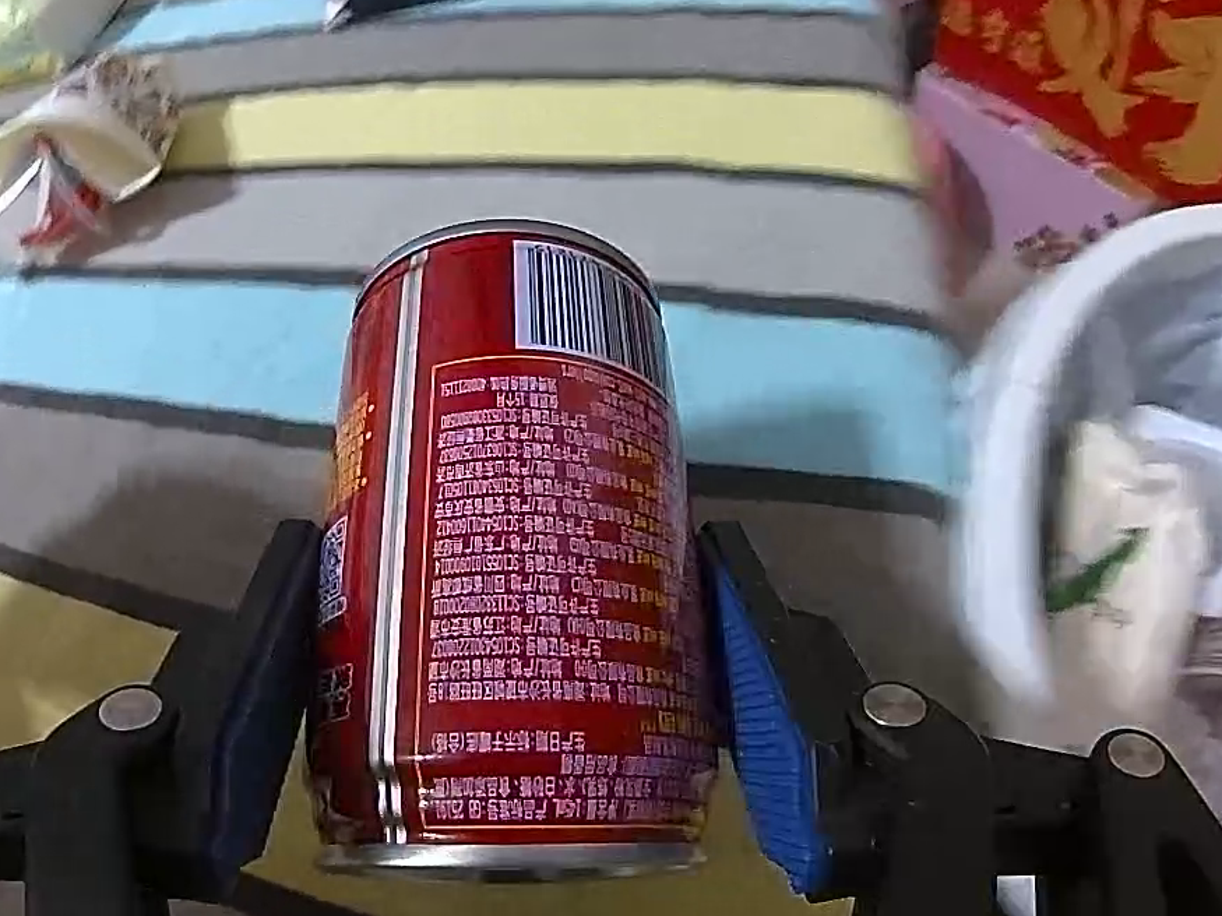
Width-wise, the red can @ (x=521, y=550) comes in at 4.2 centimeters.
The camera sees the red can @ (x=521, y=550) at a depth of 8.4 centimeters.
